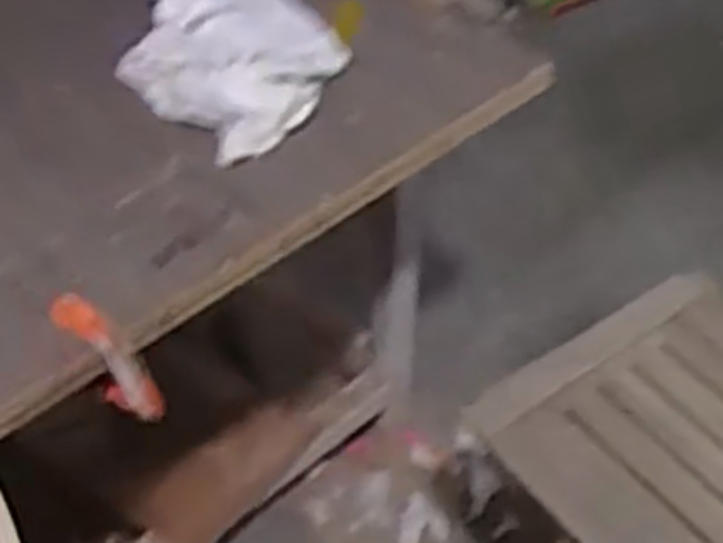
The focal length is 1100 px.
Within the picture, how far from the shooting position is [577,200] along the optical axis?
6.951 feet

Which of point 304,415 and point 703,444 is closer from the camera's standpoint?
point 703,444

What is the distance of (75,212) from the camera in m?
1.055

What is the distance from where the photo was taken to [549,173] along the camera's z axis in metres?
2.103

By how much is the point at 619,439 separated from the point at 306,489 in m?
0.571

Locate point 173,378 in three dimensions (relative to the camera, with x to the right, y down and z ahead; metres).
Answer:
(-0.280, 0.159, 1.658)

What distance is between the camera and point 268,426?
5.259ft

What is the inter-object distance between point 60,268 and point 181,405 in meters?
0.740

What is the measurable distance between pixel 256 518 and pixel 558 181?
884 millimetres

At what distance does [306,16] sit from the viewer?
1.193 meters

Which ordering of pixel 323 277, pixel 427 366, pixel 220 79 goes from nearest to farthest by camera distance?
pixel 220 79, pixel 323 277, pixel 427 366

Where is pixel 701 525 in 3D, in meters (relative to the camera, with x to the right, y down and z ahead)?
(0.373, 0.278, 1.175)

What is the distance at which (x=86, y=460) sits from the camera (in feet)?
5.235

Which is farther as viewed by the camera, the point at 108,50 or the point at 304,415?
the point at 304,415

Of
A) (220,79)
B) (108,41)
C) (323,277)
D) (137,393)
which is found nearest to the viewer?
(137,393)

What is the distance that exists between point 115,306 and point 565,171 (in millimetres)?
1334

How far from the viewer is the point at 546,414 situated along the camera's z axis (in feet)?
4.159

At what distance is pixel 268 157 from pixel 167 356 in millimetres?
689

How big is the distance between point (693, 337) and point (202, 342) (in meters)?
0.710

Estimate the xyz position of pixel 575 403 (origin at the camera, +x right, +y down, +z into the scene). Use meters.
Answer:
(0.254, 0.157, 1.287)

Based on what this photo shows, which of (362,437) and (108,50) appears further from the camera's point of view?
(362,437)

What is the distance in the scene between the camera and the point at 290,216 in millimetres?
975

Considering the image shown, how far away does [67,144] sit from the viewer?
44.69 inches
